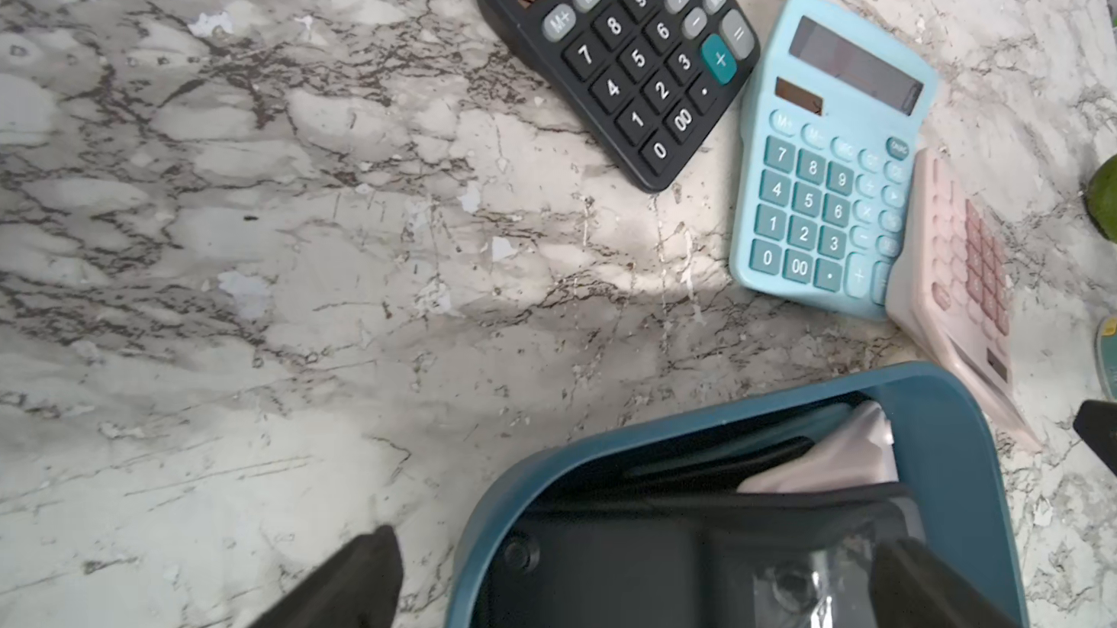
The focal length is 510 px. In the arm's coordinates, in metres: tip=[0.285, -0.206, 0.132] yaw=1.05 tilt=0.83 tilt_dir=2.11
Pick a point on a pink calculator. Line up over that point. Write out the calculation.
Pink calculator: pixel (949, 294)
Where the gripper would land: (486, 478)
Gap right in the picture ~ 0.237 m
Gap up in the picture ~ 0.082 m
Picture right, in the arm's axes = (cos(yaw), sin(yaw)) = (cos(1.05), sin(1.05)) = (0.498, 0.867)
Picture up, in the arm's axes = (-sin(yaw), cos(yaw)) = (-0.867, 0.498)
Move = gap right * picture right + gap up * picture up = 0.237 * (0.498, 0.867) + 0.082 * (-0.867, 0.498) = (0.047, 0.246) m
Goal = tip + move = (0.285, -0.206) + (0.047, 0.246) = (0.332, 0.040) m
Length of the move = sqrt(0.047**2 + 0.246**2) = 0.250 m
Lined up already (within 0.02 m)? 0.250 >= 0.02, so no
